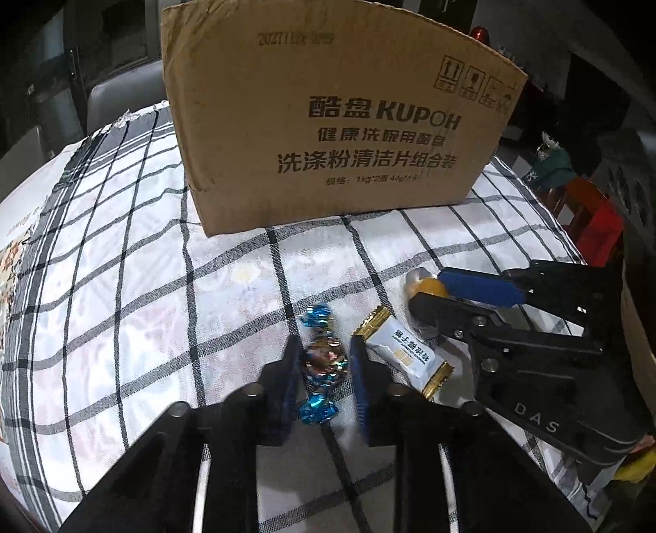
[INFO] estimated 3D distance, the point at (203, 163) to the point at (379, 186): 11.6 centimetres.
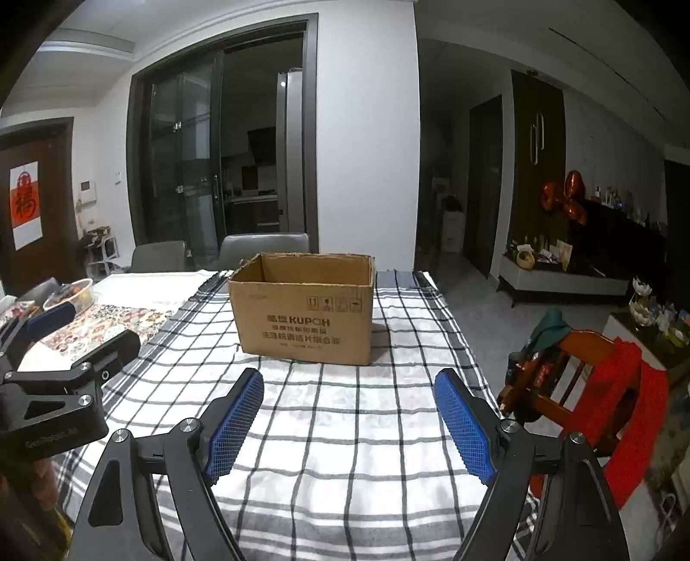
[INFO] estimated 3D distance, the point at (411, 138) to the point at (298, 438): 151.3 centimetres.
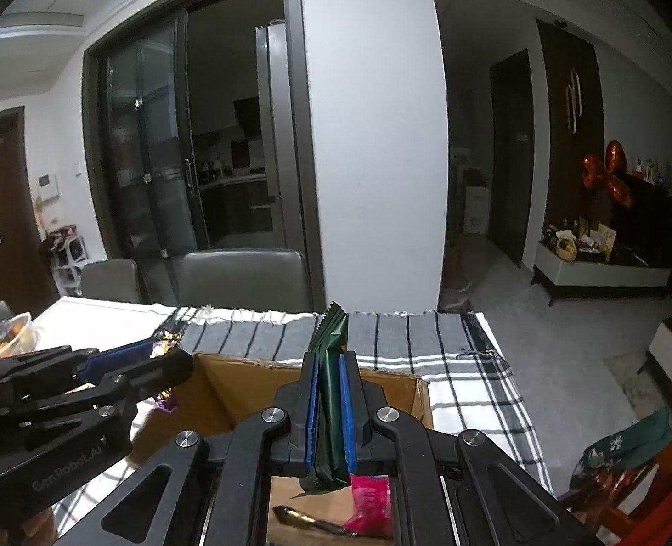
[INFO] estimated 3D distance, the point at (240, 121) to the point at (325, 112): 258.9 centimetres.
